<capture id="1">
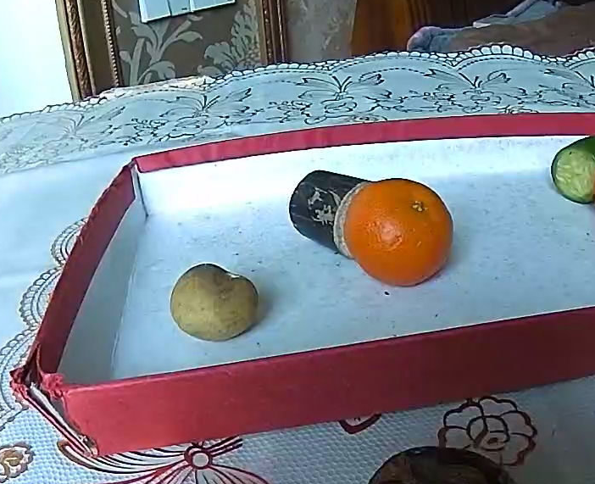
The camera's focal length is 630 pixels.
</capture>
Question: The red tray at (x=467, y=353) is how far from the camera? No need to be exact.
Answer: roughly 18 centimetres

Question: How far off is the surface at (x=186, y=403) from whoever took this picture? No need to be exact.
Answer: roughly 17 centimetres

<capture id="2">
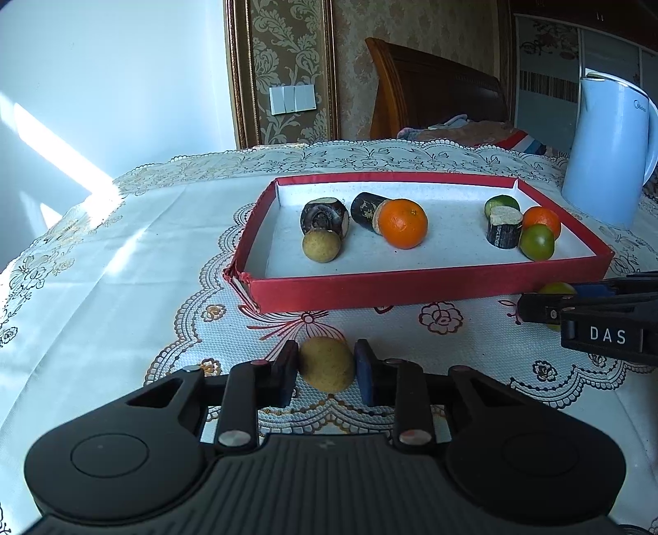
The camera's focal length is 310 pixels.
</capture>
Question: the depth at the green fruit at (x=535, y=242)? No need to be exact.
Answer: roughly 22 centimetres

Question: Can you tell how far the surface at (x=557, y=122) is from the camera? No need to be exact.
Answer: roughly 236 centimetres

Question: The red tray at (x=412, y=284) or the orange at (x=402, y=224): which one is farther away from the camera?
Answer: the orange

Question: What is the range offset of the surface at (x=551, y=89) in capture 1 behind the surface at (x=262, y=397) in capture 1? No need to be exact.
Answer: roughly 36 centimetres

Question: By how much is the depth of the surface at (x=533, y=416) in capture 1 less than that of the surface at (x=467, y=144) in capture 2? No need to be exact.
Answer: 86 centimetres

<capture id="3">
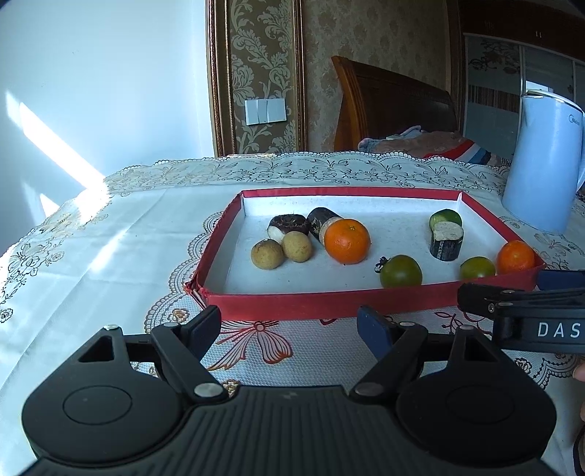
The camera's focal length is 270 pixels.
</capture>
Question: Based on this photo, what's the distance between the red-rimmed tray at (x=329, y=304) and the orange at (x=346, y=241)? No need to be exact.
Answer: roughly 8 centimetres

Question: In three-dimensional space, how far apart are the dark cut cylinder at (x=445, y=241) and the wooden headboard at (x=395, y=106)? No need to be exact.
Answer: roughly 142 centimetres

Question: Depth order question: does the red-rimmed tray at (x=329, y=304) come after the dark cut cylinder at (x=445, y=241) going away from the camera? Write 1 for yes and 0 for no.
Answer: 0

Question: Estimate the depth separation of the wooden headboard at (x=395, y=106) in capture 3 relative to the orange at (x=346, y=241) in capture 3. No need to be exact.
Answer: roughly 109 centimetres

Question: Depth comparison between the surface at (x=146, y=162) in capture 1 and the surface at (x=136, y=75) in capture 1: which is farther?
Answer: the surface at (x=136, y=75) in capture 1

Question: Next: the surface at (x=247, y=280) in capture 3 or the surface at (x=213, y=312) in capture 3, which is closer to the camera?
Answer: the surface at (x=213, y=312) in capture 3

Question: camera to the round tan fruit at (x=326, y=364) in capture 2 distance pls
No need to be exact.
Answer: roughly 14 centimetres

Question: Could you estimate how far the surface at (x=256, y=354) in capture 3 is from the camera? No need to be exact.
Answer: roughly 17 centimetres

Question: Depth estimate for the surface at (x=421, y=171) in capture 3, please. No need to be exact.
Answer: roughly 53 centimetres

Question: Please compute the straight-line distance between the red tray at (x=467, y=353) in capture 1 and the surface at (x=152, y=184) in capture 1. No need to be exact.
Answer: roughly 21 centimetres

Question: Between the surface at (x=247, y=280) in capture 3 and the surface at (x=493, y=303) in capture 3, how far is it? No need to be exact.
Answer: roughly 19 centimetres

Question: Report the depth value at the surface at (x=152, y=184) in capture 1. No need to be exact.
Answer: roughly 34 centimetres

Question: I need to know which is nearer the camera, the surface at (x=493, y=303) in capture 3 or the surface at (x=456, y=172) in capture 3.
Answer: the surface at (x=493, y=303) in capture 3

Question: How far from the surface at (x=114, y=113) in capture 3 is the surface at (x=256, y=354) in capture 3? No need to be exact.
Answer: roughly 83 centimetres

